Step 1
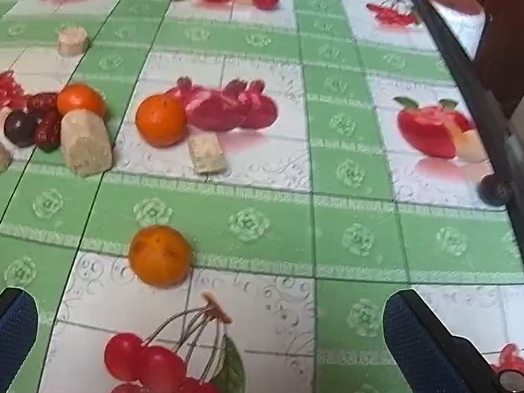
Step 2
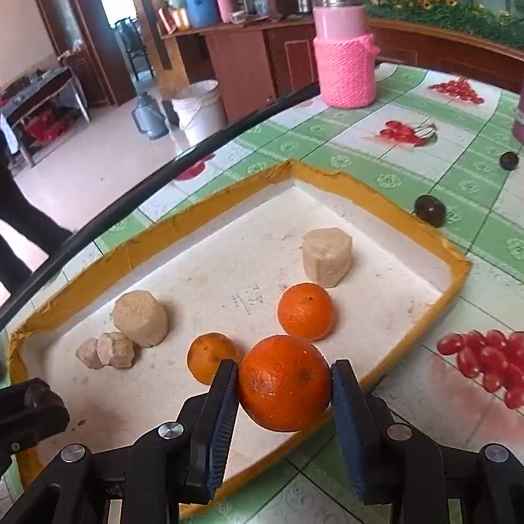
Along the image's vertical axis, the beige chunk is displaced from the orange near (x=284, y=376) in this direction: up.
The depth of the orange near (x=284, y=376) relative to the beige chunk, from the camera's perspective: closer.
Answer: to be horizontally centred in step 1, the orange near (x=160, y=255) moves right.
